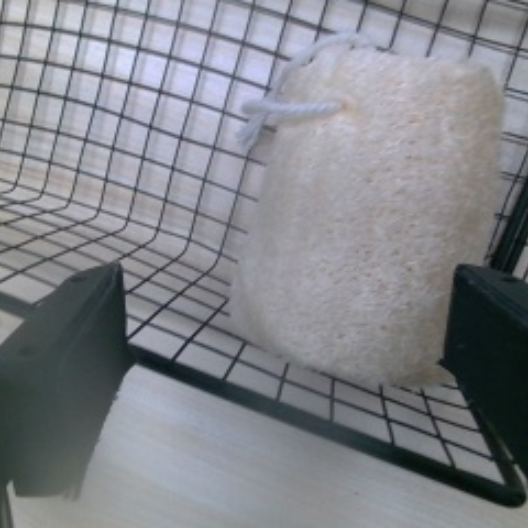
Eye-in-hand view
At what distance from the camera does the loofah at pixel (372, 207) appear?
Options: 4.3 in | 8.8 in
4.3 in
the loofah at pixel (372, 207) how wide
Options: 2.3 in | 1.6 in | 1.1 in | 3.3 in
2.3 in
